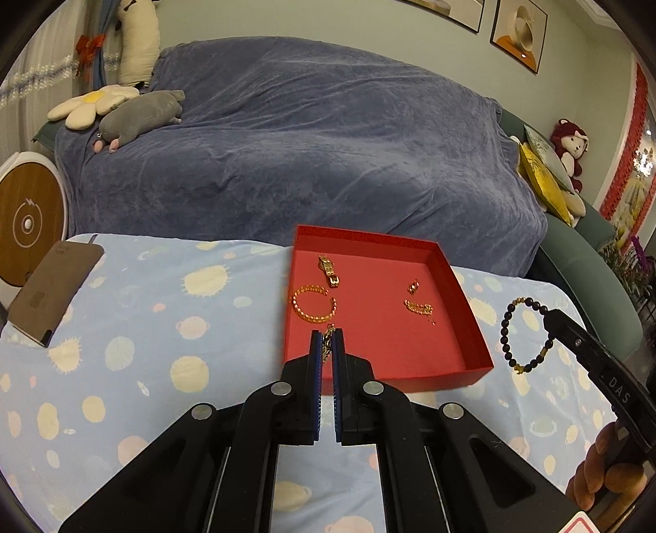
Q1. Please determine how far apart point <187, 88> and point <285, 417> are. (Unit: centimetres) Just the number.
A1. 148.4

Q2. what depth is point <510, 139> at
(Unit: centimetres) Just the number.
A2. 112.3

Q3. Which one is less deep in the scene, point <187, 88> or point <259, 217>?
A3. point <259, 217>

Q4. How much distance lies between point <259, 217> and point <507, 193>, point to point? (Unit: centimetres) Just the number.
A4. 108.0

Q5. Estimate how far from the lens point <464, 461> is. (Unit: centimetres) Just the number.
A5. 4.4

Q6. Taking depth into account, what's the distance between point <464, 461> and point <484, 309>? (Unit: centimetres) Just the number.
A6. 42.1

